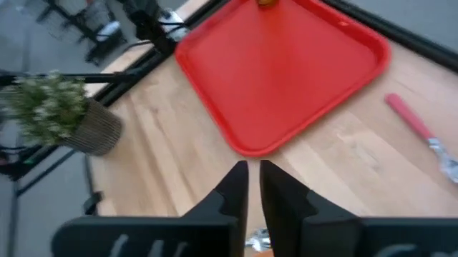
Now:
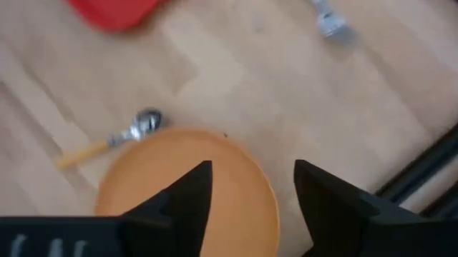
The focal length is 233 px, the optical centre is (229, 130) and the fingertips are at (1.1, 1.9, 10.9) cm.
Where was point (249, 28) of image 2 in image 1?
[367, 167]
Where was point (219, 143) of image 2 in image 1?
out of view
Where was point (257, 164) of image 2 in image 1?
out of view
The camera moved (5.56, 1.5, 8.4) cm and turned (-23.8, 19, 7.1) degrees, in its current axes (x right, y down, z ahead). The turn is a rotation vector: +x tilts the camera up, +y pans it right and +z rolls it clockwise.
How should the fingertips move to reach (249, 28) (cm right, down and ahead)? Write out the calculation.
Match in image 1: (367, 167)
Lens distortion: small
Without the rotation = (367, 167) rotated by (23.8, -19, -7.1) degrees = (276, 58)
Parallax in y = 58 − 28 = 30 px
Pixels from centre = 58 − 130 = -72 px
Depth = (focal length × move down − pixels from centre × move ahead) ÷ parallax = (233 × 1.5 − (-72) × 8.4) ÷ 30 = (349.5 − (-604.8)) ÷ 30 = 954.3 ÷ 30 = 31.8 cm
Right of the camera = (x − centre x) × depth ÷ focal length = (249 − 229) × 31.8 ÷ 233 = 2.7 cm
Down from the camera = (y − centre y) × depth ÷ focal length = (28 − 130) × 31.8 ÷ 233 = -13.9 cm
Offset = (right, down, depth) − fingertips = (2.7, -13.9, 31.8) − (1.1, 1.9, 10.9) = (1.6, -15.8, 20.9) cm
Between the fingers? no
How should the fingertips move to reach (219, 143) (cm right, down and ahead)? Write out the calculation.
Match in image 1: out of view, so can't triangulate
Estimated depth ≈ 31.6 cm
Right of the camera = (x − centre x) × depth ÷ focal length = (219 − 229) × 31.6 ÷ 233 = -1.4 cm
Down from the camera = (y − centre y) × depth ÷ focal length = (143 − 130) × 31.6 ÷ 233 = 1.8 cm
Offset = (right, down, depth) − fingertips = (-1.4, 1.8, 31.6) − (1.1, 1.9, 10.9) = (-2.5, -0.1, 20.7) cm
Between the fingers? no
